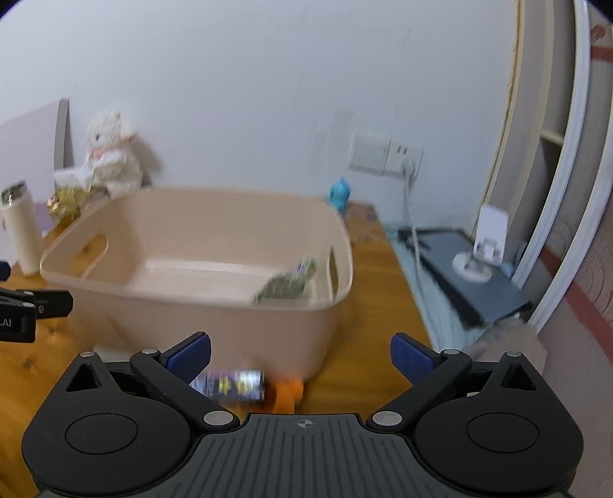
Is it point (352, 318) or point (450, 287) that's farther from the camera?
Options: point (450, 287) | point (352, 318)
-> point (450, 287)
How far does the camera sit from point (322, 59)?
Options: 8 cm | 27 cm | 49 cm | 15 cm
-> 49 cm
I'd like to know how much farther point (269, 180) is than point (456, 258) from where the camera is.
Options: 5 cm | 9 cm
-> 9 cm
Does point (524, 272) lie beyond 37 cm of the camera?
Options: Yes | No
-> Yes
